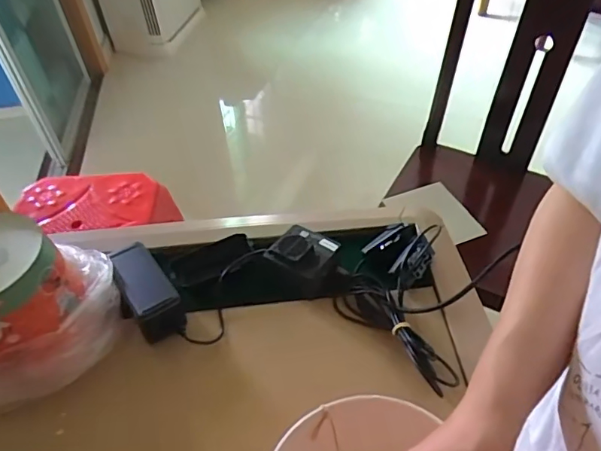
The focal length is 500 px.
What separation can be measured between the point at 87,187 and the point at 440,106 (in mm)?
855

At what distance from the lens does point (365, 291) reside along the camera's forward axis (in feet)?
2.002

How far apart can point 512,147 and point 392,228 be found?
0.696 m

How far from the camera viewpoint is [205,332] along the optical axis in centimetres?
60.9

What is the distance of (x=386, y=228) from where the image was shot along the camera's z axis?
70.0cm

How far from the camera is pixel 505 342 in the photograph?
33.5cm

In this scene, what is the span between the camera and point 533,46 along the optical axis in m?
1.065

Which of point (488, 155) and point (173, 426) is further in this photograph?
point (488, 155)

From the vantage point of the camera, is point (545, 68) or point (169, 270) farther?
point (545, 68)

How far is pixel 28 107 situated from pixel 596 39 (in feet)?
8.159

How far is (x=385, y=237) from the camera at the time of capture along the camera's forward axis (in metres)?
0.664

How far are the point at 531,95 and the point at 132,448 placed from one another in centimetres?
108.6

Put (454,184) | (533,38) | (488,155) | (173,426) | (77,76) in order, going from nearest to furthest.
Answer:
1. (173,426)
2. (533,38)
3. (488,155)
4. (454,184)
5. (77,76)

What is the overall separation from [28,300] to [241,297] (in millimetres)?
240

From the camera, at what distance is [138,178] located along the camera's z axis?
1.055 meters

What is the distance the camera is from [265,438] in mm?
523

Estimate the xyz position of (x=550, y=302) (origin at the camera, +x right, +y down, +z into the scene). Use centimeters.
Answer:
(17.2, 5.3, 34.1)

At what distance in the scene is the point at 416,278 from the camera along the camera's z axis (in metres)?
0.632

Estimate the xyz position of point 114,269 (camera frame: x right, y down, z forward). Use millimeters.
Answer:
(-234, 56, 632)

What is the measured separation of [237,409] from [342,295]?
0.609 feet

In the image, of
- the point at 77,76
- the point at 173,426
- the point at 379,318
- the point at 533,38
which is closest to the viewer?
the point at 173,426

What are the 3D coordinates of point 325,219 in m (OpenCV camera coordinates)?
(0.036, -0.008, 0.719)

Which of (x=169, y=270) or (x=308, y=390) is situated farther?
(x=169, y=270)
